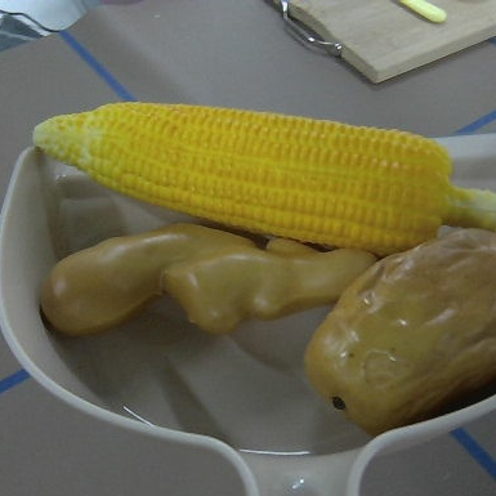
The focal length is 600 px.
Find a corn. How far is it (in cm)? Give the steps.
Pixel: (276, 174)
Opposite edges: (269, 234), (286, 114)
Size in the image = sqrt((286 - 269)^2 + (234 - 114)^2) = 121 px
Real size ≈ 4.7 cm
Distance from the camera = focal length * real size / size in the image = 600 * 4.7 / 121 = 23.3 cm
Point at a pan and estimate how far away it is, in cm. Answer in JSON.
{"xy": [232, 393], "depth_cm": 22.8}
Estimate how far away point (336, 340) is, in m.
0.19
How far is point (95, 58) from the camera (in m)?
0.62
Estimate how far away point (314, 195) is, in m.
0.22
